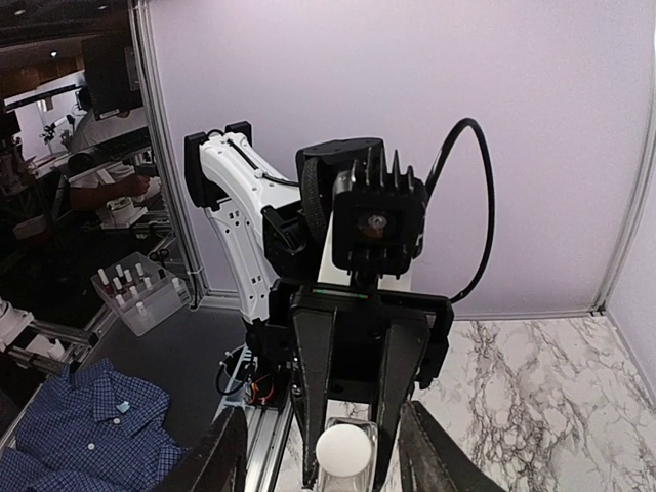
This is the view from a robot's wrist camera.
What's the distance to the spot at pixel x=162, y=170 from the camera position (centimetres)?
The spot at pixel x=162, y=170 sits about 70.1 centimetres away.

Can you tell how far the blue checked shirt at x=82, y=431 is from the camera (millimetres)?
Around 488 millimetres.

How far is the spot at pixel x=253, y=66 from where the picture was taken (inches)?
It's 22.8 inches away.

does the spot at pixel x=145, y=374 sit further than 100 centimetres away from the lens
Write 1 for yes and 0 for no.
0

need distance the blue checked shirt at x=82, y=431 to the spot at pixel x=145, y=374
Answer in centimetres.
Straight line: 18.4 centimetres.

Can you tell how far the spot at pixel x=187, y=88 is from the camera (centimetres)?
The spot at pixel x=187, y=88 sits about 61.6 centimetres away.

